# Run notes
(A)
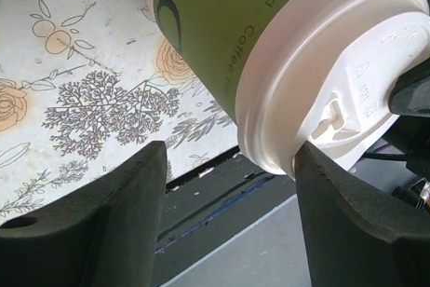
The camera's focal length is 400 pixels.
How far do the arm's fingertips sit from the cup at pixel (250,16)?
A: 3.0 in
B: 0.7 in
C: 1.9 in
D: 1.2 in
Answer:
C
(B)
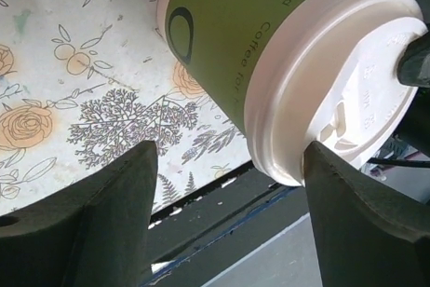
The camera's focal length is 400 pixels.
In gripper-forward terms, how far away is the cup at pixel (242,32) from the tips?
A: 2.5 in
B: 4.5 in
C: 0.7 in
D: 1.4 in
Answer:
D
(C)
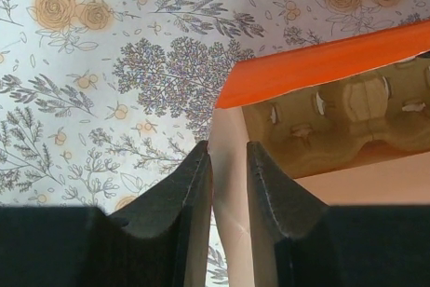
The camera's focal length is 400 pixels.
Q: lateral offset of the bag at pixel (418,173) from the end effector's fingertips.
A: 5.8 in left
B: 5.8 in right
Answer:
B
